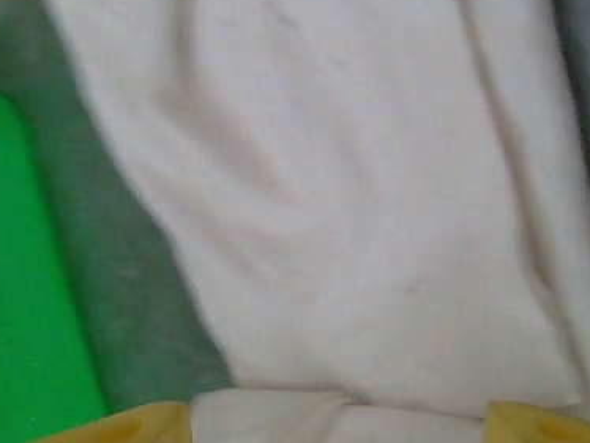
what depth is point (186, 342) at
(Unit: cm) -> 37.5
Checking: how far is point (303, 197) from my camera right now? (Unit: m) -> 0.223
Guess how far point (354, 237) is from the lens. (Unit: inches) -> 8.2
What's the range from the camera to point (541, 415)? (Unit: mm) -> 83
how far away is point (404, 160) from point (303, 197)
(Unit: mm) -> 52
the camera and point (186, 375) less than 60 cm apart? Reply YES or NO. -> YES
